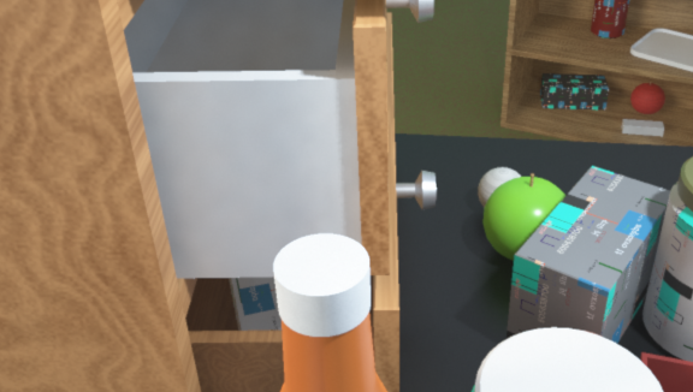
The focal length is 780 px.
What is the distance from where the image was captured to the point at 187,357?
359 mm

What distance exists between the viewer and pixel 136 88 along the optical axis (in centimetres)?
30.2

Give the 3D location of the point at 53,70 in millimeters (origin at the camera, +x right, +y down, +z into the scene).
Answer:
(-100, -43, 269)

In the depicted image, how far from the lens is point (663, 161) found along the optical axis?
0.700 meters

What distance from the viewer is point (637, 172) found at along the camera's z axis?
0.687 metres

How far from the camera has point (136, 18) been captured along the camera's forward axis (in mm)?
508

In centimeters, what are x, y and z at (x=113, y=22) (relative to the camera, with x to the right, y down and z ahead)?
(-7.9, -5.9, 26.7)

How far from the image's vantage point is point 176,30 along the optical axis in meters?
0.585

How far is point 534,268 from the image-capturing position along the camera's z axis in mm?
470

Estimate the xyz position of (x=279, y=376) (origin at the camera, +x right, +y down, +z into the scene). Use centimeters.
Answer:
(-3.3, 9.0, 39.2)

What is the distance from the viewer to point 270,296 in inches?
18.82

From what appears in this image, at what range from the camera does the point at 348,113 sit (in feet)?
0.997
